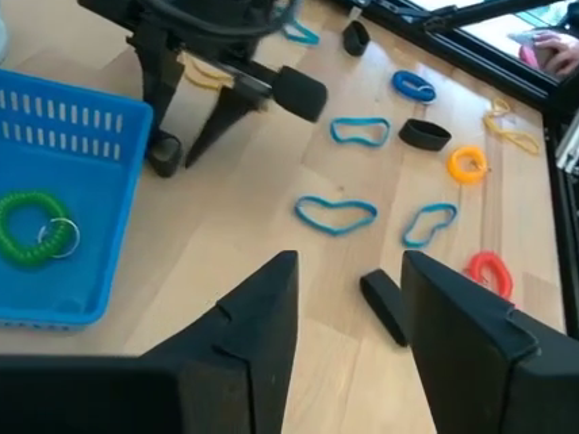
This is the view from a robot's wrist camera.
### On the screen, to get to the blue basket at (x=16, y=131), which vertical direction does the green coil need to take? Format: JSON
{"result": "up"}

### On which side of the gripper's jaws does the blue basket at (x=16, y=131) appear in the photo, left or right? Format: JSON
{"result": "left"}

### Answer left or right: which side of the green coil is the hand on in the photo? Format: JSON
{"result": "right"}

